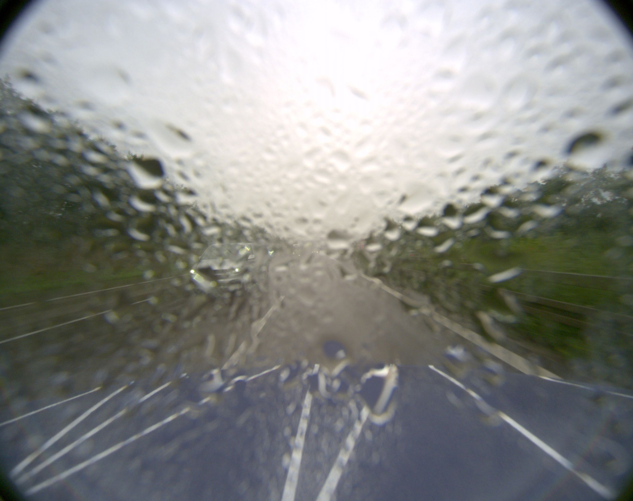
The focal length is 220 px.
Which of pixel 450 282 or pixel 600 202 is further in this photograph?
pixel 600 202

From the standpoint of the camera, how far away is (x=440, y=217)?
57.6 m

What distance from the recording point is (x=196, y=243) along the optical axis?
3564 centimetres

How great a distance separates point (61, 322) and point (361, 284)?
9.98 m

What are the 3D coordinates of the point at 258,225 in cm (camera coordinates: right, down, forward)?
(-2042, -958, 7680)

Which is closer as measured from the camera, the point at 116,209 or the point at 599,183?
the point at 116,209

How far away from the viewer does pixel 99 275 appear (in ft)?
53.5

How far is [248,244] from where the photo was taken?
58689mm

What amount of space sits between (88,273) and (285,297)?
1754 centimetres

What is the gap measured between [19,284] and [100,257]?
667 centimetres

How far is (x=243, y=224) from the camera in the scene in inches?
2426

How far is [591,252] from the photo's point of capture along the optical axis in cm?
336

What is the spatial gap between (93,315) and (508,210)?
48685 mm

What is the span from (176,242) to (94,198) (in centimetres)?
1155

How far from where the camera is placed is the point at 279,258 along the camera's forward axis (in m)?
19.8

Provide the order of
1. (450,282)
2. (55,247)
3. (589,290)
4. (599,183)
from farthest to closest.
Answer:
(599,183) → (55,247) → (450,282) → (589,290)

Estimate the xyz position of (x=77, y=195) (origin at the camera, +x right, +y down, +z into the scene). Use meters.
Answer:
(-22.04, -5.25, 20.39)

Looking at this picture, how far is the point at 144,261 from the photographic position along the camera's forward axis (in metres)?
21.7

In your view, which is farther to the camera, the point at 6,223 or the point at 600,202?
the point at 600,202

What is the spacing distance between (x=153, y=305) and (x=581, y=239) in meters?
38.5

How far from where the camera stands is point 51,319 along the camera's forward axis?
238 inches

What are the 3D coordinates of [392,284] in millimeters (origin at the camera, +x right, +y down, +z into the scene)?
(3366, 1423, 10014)

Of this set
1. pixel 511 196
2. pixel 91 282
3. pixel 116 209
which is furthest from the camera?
pixel 511 196
